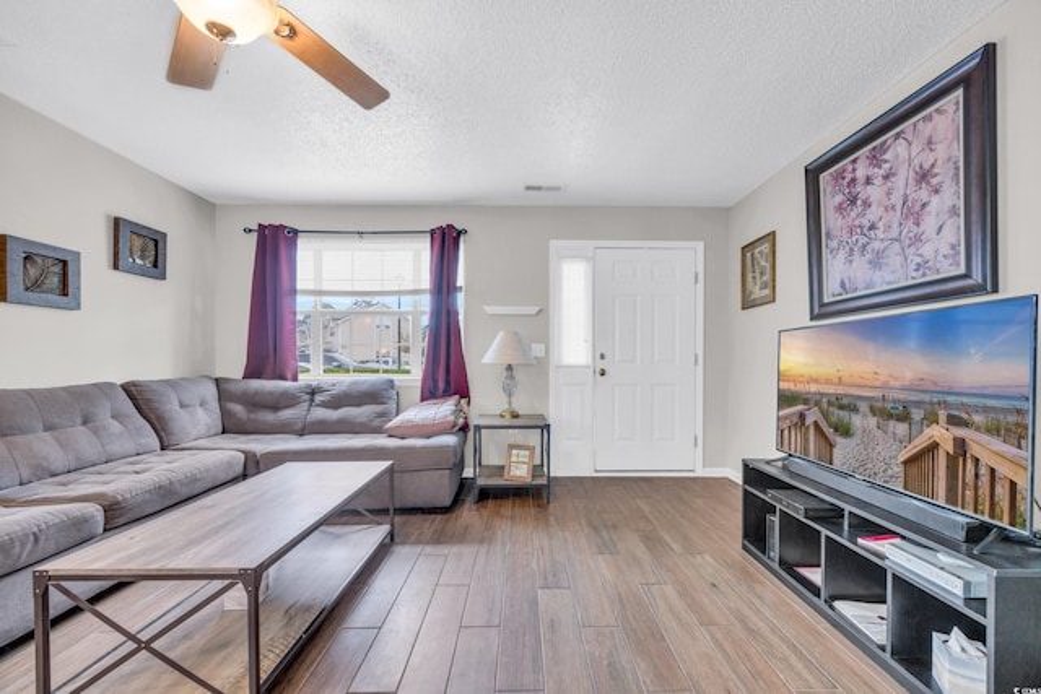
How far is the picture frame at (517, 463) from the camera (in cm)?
356.6
